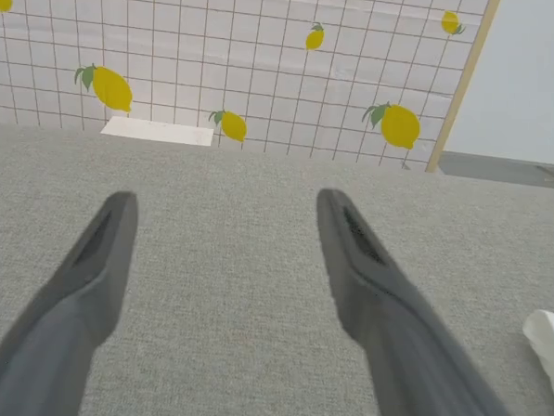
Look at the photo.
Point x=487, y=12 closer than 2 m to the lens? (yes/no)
yes
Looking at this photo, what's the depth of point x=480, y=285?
0.324 m
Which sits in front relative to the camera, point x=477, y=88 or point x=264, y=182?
point x=264, y=182
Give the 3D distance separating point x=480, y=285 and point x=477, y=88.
0.914 m
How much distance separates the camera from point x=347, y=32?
0.855 m
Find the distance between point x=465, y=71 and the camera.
0.909 m
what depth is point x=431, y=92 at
0.928 m
